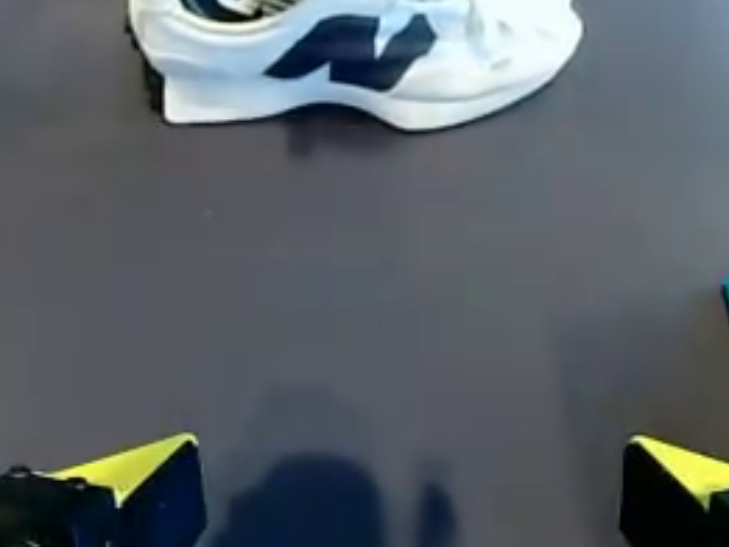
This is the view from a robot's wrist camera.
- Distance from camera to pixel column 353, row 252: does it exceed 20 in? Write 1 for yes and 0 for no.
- 0
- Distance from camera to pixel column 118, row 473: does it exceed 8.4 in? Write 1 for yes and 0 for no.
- 0
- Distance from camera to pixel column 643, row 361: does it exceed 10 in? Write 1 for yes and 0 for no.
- 1
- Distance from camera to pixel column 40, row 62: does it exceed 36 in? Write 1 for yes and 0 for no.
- 0
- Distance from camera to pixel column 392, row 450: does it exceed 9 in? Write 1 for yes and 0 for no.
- 1
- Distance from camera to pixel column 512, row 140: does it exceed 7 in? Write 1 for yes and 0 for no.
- 1
